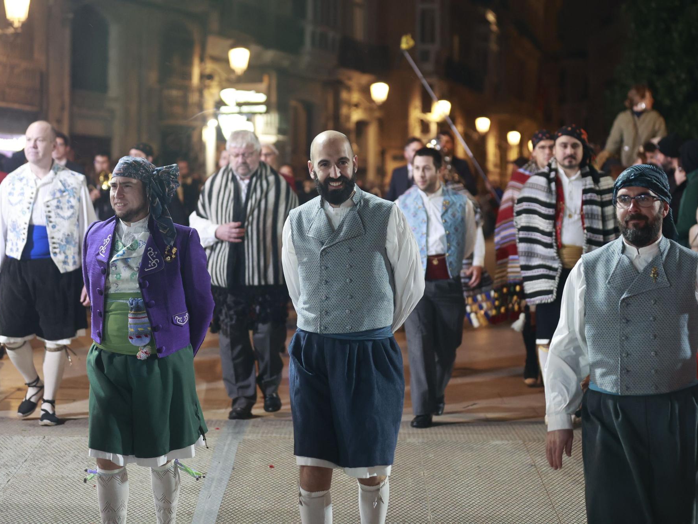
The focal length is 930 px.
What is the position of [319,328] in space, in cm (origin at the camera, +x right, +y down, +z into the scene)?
(-12, 27, 383)

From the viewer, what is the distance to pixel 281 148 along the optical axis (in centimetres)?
2216

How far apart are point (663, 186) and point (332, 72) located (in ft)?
73.8

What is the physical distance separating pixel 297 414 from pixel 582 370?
1.18m

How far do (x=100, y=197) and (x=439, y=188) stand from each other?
4.66m

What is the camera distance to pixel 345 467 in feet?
12.2

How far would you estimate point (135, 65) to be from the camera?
59.7 feet

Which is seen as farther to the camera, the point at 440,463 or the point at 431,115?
the point at 431,115

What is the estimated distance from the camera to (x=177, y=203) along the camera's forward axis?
8396 millimetres

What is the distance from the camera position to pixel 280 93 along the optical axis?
2260cm

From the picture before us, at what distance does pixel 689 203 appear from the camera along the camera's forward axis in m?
7.59

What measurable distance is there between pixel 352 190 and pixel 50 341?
125 inches

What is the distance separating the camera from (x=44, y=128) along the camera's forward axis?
6234 mm

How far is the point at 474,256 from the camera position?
267 inches

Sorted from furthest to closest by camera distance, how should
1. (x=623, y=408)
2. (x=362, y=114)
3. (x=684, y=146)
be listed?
(x=362, y=114)
(x=684, y=146)
(x=623, y=408)

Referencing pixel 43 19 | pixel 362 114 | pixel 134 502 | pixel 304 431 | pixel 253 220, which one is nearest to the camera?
pixel 304 431

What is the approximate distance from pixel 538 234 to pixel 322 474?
9.48 ft

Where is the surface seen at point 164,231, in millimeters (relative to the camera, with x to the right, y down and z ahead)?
(-788, -131, 3966)

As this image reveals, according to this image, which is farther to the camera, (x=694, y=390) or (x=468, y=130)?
(x=468, y=130)

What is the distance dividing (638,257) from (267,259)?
378cm

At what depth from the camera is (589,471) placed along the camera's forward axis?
320cm

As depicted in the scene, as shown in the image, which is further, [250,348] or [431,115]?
[431,115]

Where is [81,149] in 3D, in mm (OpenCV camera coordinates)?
(-4983, -2082, 17252)
